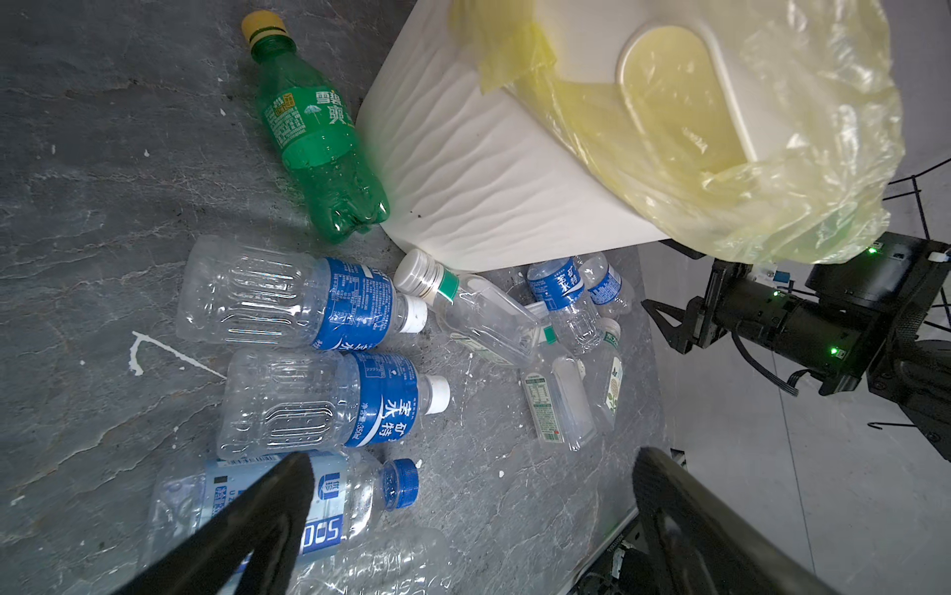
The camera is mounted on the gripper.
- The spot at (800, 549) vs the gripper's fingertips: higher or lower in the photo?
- The spot at (800, 549) is lower in the photo.
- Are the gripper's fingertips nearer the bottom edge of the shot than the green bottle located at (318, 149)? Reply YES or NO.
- YES.
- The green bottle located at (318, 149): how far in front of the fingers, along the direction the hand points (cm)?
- It's 19.5 centimeters.
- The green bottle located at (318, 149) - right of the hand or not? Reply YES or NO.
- NO.
